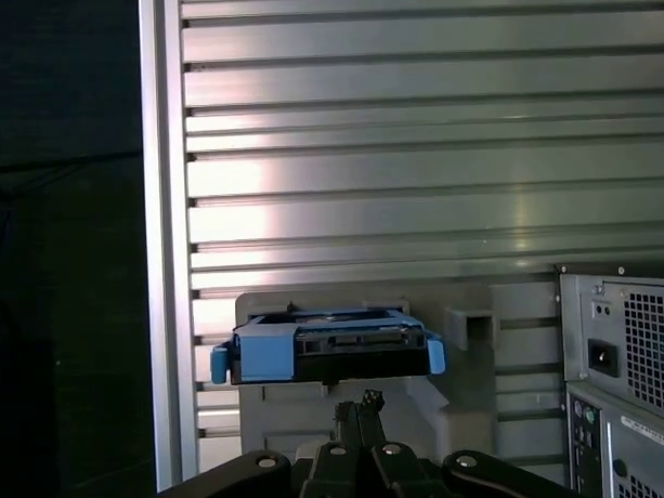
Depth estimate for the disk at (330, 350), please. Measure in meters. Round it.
Around 0.21 m.
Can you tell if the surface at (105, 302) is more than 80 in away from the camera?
No.
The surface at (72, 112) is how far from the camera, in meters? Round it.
Around 1.20 m.
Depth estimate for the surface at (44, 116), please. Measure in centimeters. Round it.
120 cm, roughly.
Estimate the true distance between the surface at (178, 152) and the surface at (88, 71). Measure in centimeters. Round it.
Roughly 109 cm in a straight line.
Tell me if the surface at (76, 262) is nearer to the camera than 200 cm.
Yes.
